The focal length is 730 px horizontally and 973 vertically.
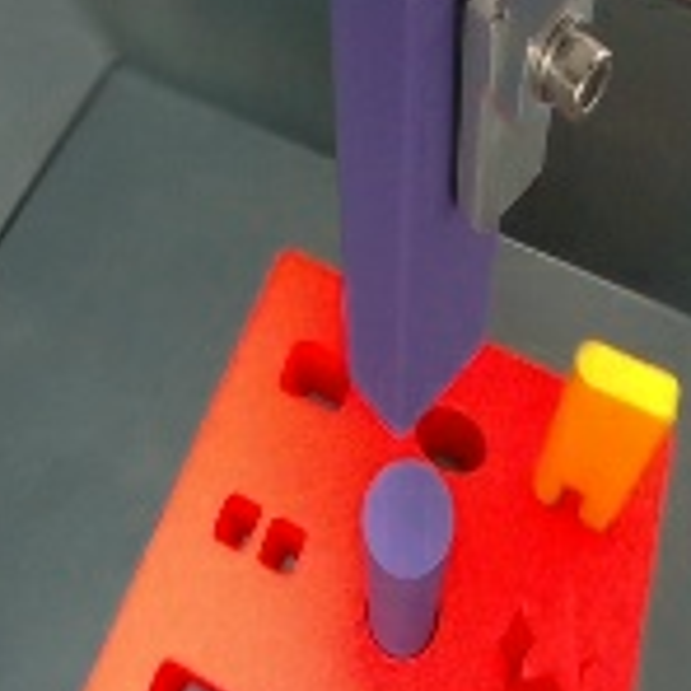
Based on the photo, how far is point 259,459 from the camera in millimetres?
381

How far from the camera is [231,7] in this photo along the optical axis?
481 mm

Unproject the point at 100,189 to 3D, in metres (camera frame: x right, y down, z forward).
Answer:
(-0.167, -0.081, 0.510)

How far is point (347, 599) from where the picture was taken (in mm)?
353

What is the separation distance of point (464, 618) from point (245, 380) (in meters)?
0.15

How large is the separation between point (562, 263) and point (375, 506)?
0.26 m

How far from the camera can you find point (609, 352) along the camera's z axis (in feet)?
0.92

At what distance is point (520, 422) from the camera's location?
0.38m

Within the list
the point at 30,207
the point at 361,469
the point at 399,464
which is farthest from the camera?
the point at 30,207

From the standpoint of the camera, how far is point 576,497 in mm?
365

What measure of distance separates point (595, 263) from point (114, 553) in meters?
0.32

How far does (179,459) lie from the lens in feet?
1.43

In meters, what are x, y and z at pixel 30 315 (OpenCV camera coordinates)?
(-0.197, -0.015, 0.476)

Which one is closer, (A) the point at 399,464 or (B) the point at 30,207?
(A) the point at 399,464

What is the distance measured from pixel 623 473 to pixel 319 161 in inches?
11.02

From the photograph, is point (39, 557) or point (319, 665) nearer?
point (319, 665)

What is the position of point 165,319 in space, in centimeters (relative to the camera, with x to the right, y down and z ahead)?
(-11.2, -1.3, 47.0)

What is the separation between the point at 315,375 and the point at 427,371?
227 millimetres

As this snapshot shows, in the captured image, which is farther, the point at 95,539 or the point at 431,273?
the point at 95,539

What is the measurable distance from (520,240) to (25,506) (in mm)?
323

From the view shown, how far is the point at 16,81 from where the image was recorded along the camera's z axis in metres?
0.51

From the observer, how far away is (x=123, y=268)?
19.09 inches

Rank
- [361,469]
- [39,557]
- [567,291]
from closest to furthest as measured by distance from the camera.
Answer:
[361,469], [39,557], [567,291]
